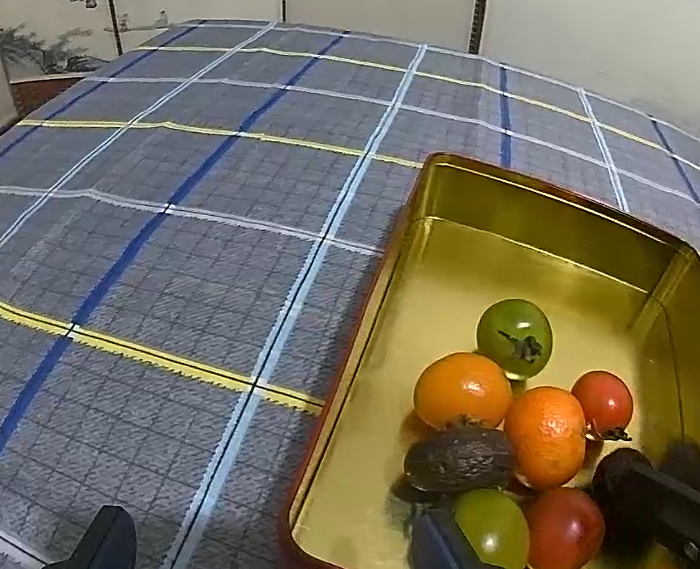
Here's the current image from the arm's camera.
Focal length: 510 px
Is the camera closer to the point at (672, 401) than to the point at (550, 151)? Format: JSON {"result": true}
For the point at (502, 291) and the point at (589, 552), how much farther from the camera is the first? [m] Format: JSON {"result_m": 0.123}
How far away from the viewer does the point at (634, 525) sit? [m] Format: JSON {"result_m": 0.164}
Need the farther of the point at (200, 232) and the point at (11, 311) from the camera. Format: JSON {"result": "point at (200, 232)"}
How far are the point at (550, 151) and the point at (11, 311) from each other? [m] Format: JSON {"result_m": 0.433}
